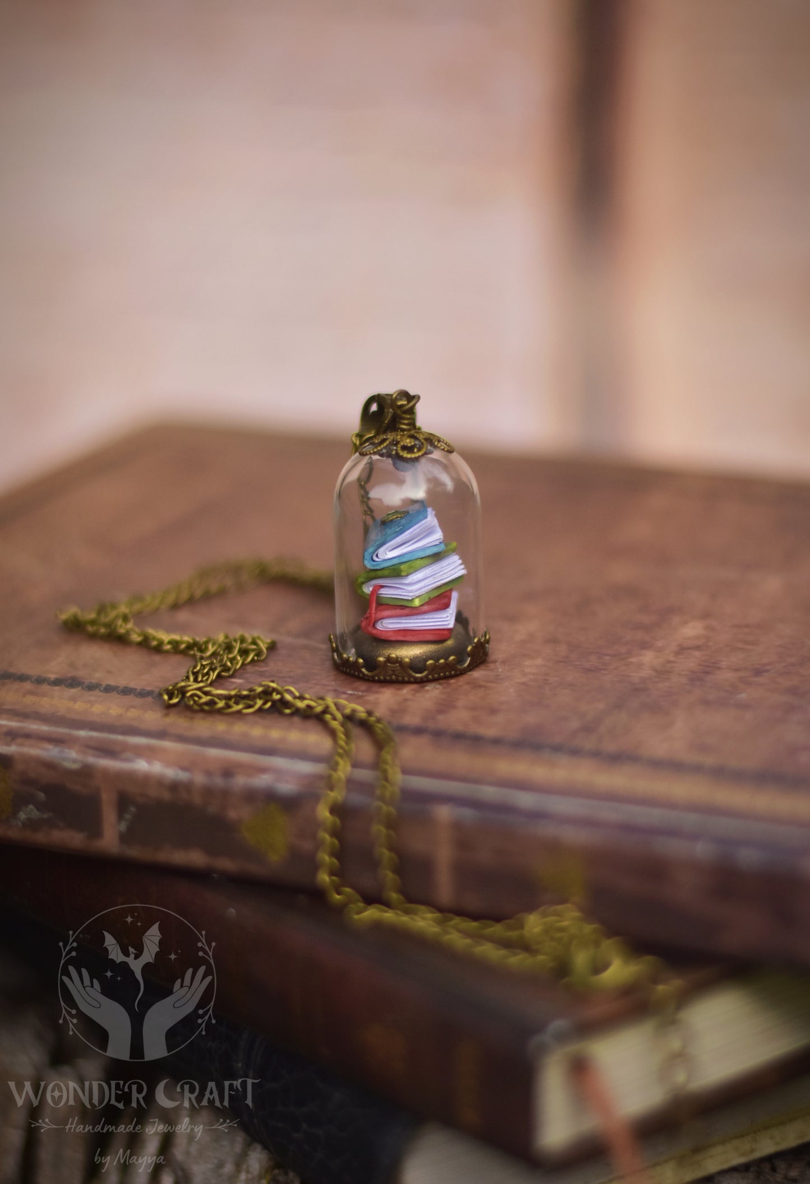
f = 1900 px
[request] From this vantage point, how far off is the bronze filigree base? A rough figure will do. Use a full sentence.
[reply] Measured from the camera, the bronze filigree base is 25 cm away.
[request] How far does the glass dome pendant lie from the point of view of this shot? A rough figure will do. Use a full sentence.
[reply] From the lens, the glass dome pendant is about 25 cm away.
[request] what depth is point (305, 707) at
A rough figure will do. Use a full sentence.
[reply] Point (305, 707) has a depth from the camera of 24 cm.
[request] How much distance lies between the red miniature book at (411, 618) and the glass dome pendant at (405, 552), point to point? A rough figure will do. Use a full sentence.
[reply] From the red miniature book at (411, 618) to the glass dome pendant at (405, 552) it is 1 cm.
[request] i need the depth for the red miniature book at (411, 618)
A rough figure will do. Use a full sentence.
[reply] The depth of the red miniature book at (411, 618) is 25 cm.
